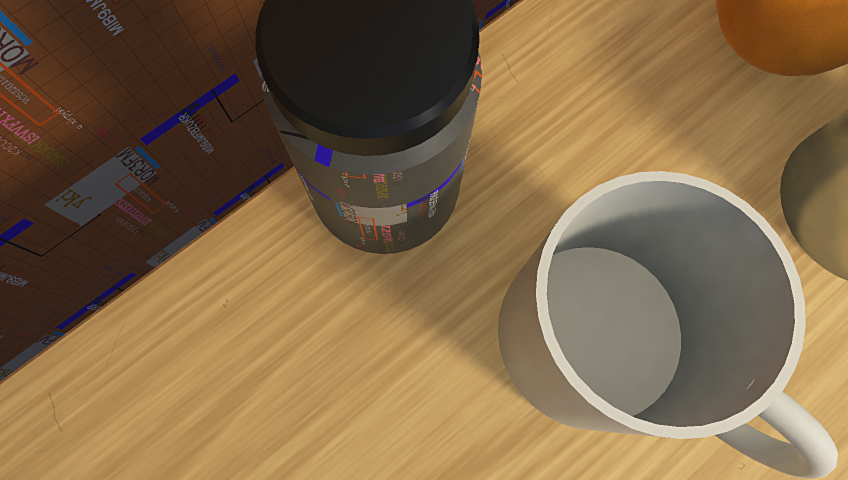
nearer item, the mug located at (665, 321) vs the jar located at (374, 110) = the jar
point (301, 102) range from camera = 159 millimeters
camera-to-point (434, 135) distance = 171 millimeters
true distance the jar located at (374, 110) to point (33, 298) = 493 millimeters
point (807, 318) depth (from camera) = 266 millimeters
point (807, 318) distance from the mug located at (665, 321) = 60 millimeters
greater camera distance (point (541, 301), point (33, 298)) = point (33, 298)
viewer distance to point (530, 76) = 292 millimeters
